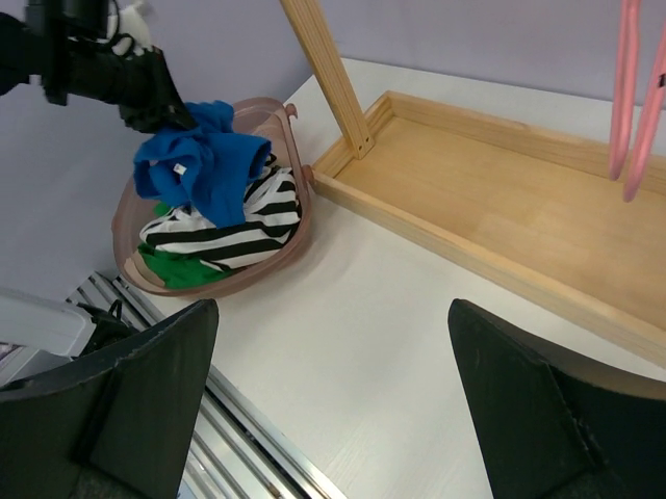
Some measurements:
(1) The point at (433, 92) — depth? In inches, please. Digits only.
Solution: 31.7
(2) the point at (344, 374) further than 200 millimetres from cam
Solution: Yes
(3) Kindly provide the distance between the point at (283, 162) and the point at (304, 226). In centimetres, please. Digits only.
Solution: 17.8
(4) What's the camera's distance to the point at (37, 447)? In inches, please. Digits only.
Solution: 2.4
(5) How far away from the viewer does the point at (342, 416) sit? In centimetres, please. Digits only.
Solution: 51.5
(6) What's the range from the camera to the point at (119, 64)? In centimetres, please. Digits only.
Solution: 47.6
